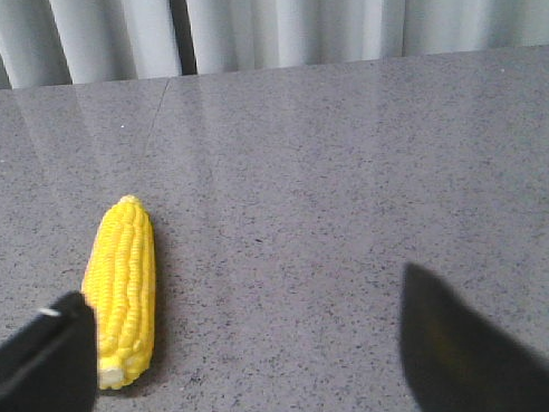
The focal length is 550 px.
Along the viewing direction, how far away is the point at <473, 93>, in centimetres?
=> 63.6 cm
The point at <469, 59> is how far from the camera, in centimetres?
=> 71.4 cm
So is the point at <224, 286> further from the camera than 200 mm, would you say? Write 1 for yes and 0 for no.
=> 1
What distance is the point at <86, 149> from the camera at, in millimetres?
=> 591 mm
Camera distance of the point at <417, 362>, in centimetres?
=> 11.2 cm
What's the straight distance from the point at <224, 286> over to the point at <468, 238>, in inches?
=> 7.5 in
